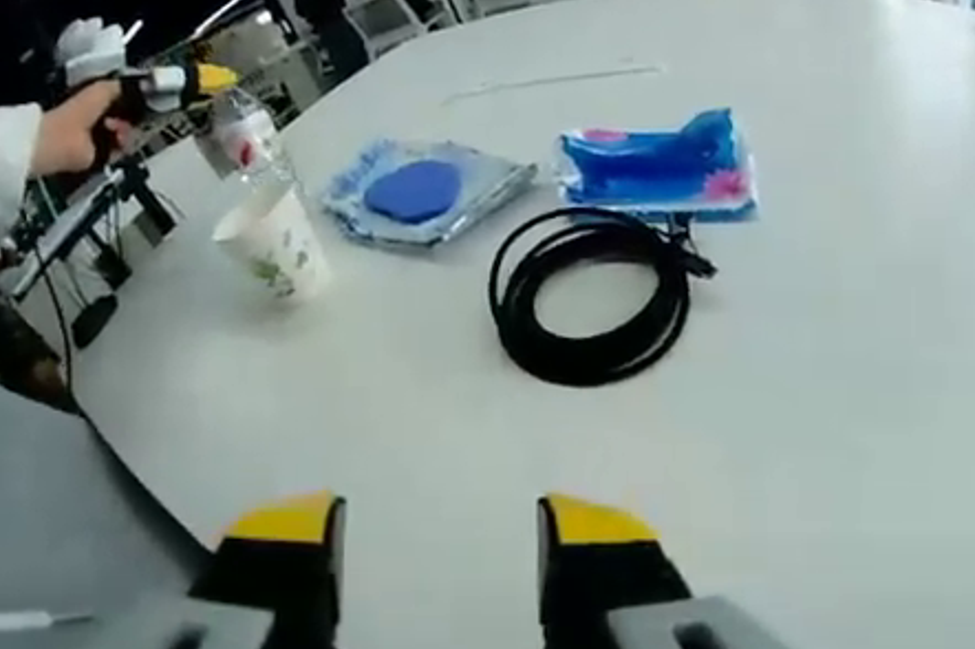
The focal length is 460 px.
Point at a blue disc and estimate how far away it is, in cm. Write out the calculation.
Position in the image: (411, 193)
Opposite edges: (373, 211), (460, 174)
Apparent size = sqrt((460 - 373)^2 + (211 - 174)^2) = 95 px
Actual size ≈ 8.2 cm
Depth = focal length * actual size / apparent size = 460 * 8.2 / 95 = 39.7 cm
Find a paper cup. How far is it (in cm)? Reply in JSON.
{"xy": [265, 235], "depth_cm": 30.9}
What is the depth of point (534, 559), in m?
0.16
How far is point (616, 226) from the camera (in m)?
0.26
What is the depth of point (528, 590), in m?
0.15
